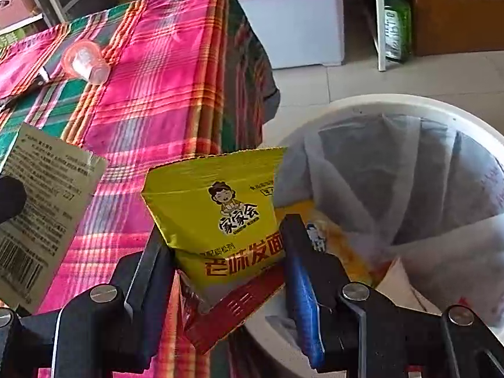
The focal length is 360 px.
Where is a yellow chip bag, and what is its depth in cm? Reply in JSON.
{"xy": [209, 208], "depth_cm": 10.2}
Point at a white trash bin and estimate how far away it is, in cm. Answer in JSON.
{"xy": [494, 213], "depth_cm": 23.0}
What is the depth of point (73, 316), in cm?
6.7
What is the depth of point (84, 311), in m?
0.069
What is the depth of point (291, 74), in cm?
112.9
